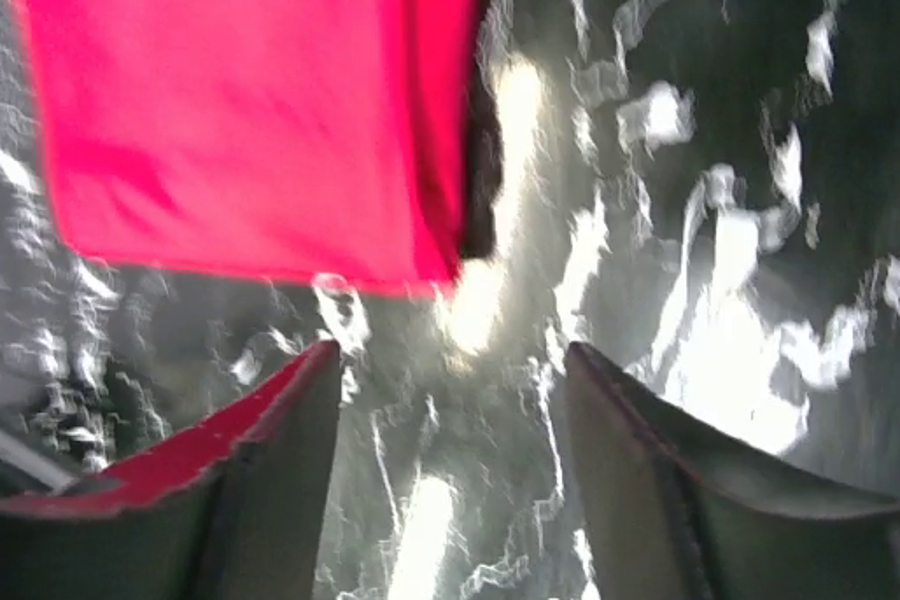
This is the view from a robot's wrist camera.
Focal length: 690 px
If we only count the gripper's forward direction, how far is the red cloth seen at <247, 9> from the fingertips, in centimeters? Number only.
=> 14.4
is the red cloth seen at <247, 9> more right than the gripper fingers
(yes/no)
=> no
